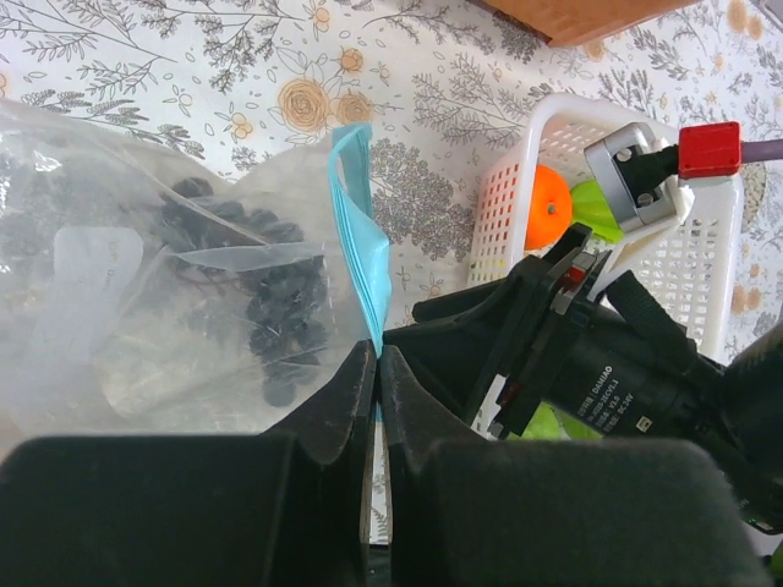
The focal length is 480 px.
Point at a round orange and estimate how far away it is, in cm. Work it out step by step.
Position in the image: (547, 220)
Opposite edges: (546, 245), (556, 172)
Apparent size = √((556 - 546)² + (245 - 172)²) = 74 px
Actual size ≈ 6.1 cm
Distance = focal length × actual size / apparent size = 480 × 6.1 / 74 = 39.6 cm
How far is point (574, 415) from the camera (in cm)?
22.4
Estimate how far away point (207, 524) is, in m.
0.030
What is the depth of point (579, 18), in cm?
39.9
